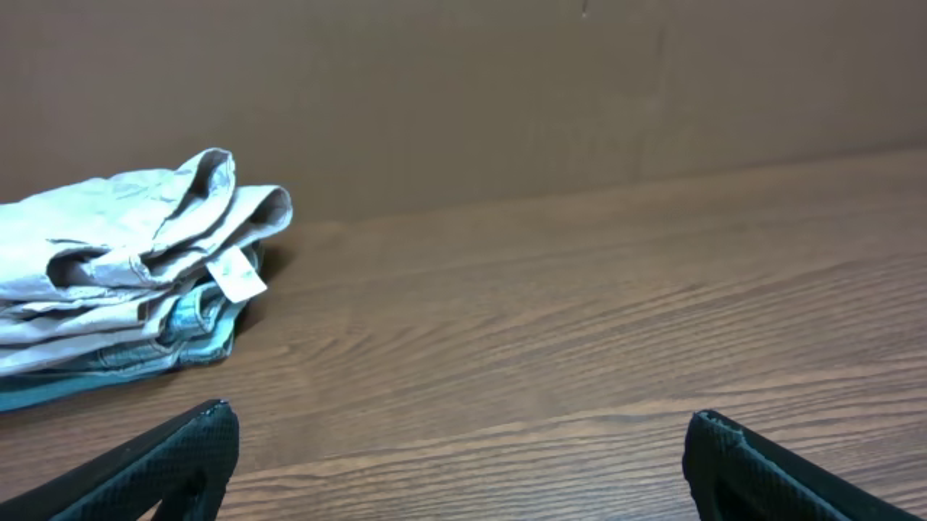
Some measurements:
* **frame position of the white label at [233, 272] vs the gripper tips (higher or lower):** Higher.
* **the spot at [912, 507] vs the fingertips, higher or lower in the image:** Lower.
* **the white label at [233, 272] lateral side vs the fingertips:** Left.
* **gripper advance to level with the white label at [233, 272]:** 11 inches.
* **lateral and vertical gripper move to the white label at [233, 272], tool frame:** Left by 8 inches, down by 4 inches.
